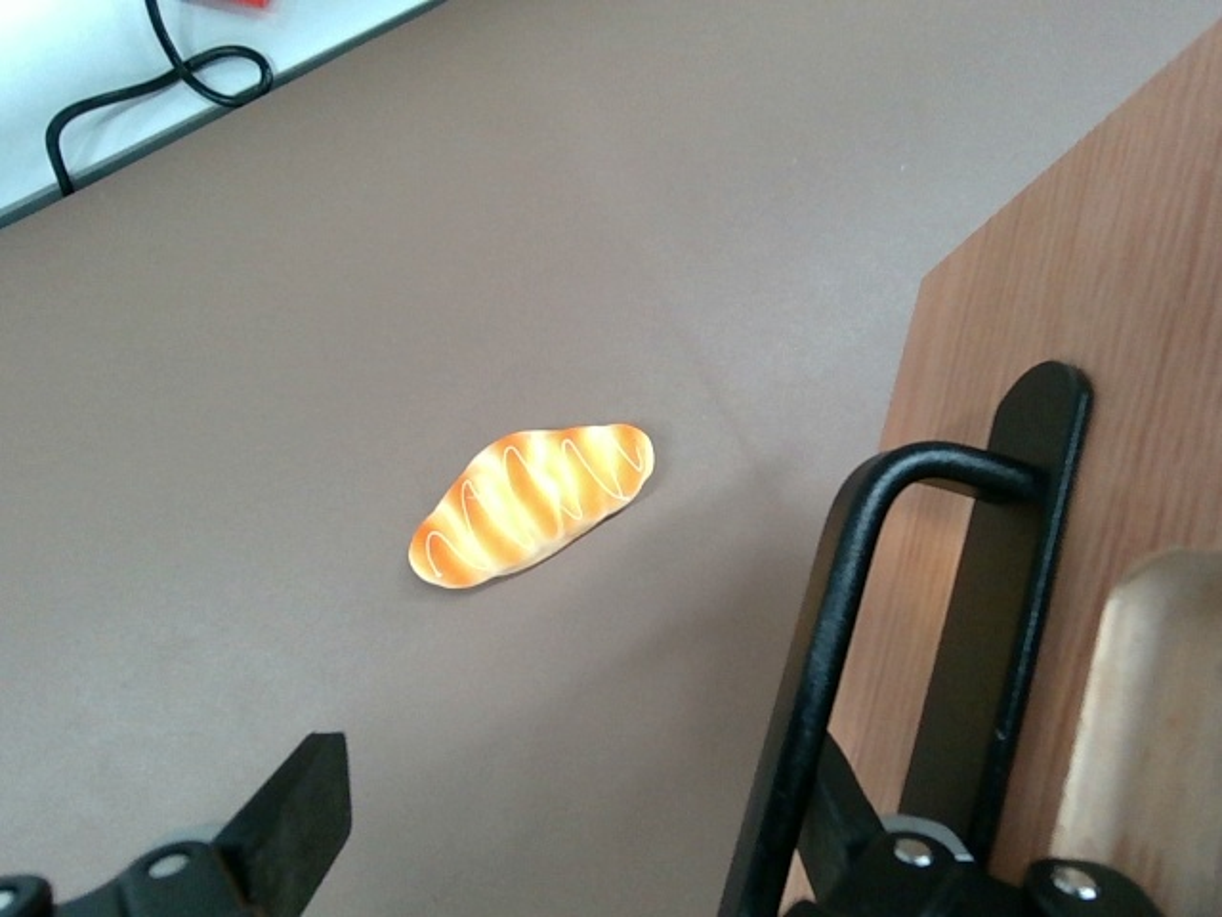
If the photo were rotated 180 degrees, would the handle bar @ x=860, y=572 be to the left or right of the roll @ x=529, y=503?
left
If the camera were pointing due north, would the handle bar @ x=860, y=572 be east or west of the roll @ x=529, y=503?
east
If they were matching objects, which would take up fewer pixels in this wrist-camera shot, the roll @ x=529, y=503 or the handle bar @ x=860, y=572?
the roll
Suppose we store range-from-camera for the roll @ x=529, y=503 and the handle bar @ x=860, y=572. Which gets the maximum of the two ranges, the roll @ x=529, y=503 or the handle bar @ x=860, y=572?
the roll
